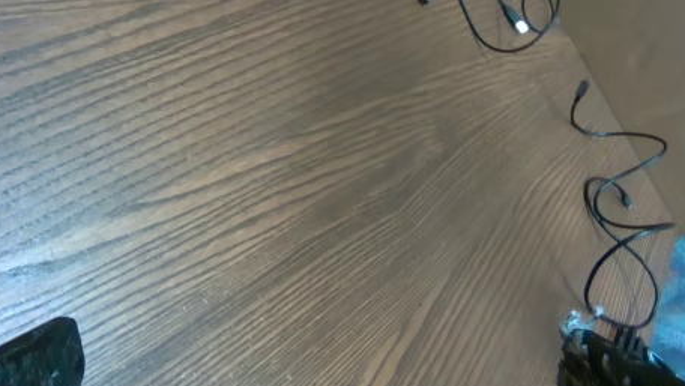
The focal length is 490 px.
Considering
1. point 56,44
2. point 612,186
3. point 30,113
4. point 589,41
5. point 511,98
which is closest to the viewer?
point 30,113

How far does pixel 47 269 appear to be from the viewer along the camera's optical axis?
9.03 inches

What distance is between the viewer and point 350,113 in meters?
0.411

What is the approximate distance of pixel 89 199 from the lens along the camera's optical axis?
25.2 centimetres

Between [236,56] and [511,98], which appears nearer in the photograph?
[236,56]

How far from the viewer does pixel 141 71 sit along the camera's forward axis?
0.296 m

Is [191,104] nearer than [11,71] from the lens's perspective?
No

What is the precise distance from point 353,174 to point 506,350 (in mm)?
212

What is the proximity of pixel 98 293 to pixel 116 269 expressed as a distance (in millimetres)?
15

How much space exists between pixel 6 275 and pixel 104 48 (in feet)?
0.464

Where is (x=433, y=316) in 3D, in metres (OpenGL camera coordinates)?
(0.072, -0.098, -0.394)

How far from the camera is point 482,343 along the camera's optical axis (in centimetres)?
42.2

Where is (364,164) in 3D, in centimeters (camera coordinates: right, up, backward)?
(1.8, 2.4, -40.1)

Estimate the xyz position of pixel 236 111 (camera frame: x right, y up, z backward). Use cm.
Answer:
(-7.3, 5.6, -33.4)

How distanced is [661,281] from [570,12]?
1.534 feet

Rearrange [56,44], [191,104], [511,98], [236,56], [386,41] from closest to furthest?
[56,44] < [191,104] < [236,56] < [386,41] < [511,98]

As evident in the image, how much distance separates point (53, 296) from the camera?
0.227 metres

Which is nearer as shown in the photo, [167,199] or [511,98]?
[167,199]

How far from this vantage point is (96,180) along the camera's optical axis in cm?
25.8

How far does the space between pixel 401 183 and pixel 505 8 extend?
0.437 meters

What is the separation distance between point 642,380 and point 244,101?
30.4cm

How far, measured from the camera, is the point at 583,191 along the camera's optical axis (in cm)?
66.7

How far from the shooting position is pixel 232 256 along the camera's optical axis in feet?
0.970
